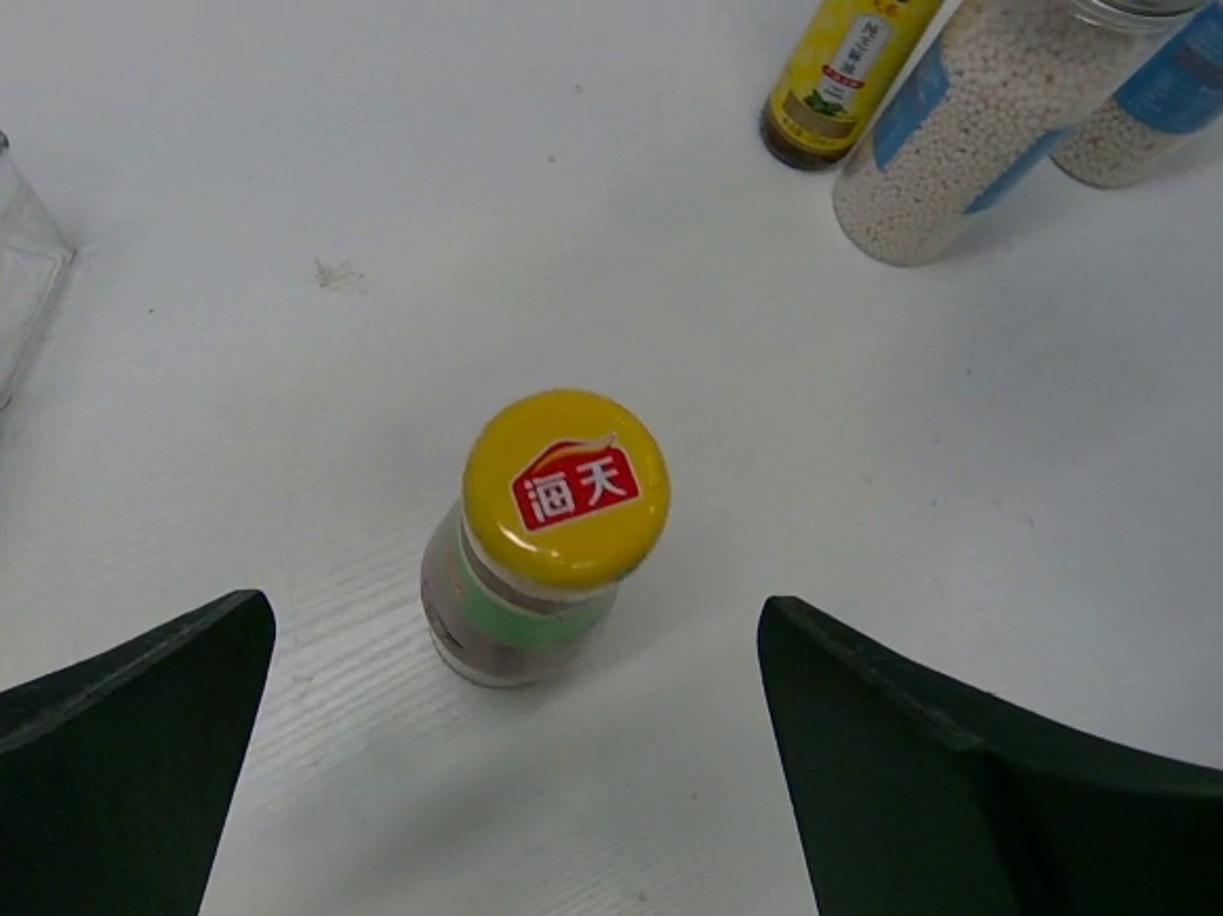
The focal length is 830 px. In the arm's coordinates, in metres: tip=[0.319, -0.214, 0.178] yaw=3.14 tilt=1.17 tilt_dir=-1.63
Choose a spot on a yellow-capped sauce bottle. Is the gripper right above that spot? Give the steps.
Yellow-capped sauce bottle: at (560, 510)
Going straight down, the gripper lands at: (514, 612)
Gap right in the image ≈ 0.004 m
Gap up in the image ≈ 0.011 m
Image right, in the arm's axes = (cos(yaw), sin(yaw)) = (cos(3.14), sin(3.14)) = (-1.000, 0.002)
Image up, in the arm's axes = (-sin(yaw), cos(yaw)) = (-0.002, -1.000)
Move = gap right × image right + gap up × image up = 0.004 × (-1.000, 0.002) + 0.011 × (-0.002, -1.000) = (-0.004, -0.011) m
Goal = tip + move = (0.319, -0.214) + (-0.004, -0.011) = (0.315, -0.225) m
Length of the move = √((-0.004)² + (-0.011)²) = 0.012 m
Lined up (within 0.02 m)? 0.012 < 0.02, so yes
